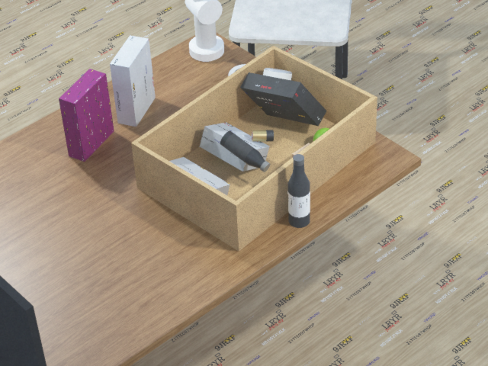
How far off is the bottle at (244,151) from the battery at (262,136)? 0.13 m
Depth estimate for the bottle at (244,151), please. 3.49 m
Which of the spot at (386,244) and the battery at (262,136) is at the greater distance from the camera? The spot at (386,244)
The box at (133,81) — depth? 3.70 m
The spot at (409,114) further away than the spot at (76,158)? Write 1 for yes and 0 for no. 1
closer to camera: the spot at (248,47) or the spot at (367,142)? The spot at (367,142)
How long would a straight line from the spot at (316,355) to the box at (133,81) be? 1.07 m
